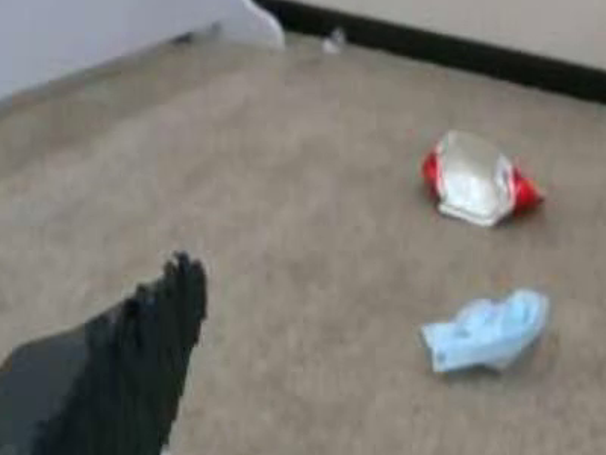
Query: how far between the point at 526,26 and the point at 223,75
a. 2.11 m b. 1.08 m c. 0.56 m
Result: c
Query: Straight-line distance, the point at 465,11 to the point at 247,323?
a. 0.40 m b. 0.87 m c. 0.28 m d. 0.59 m
Result: b
Query: What's the camera depth reading for the point at 465,11?
a. 1.41 m b. 0.77 m
Result: a
Query: What depth does the camera see the point at 247,323 at?
a. 0.19 m b. 0.72 m c. 0.37 m d. 0.10 m
Result: b
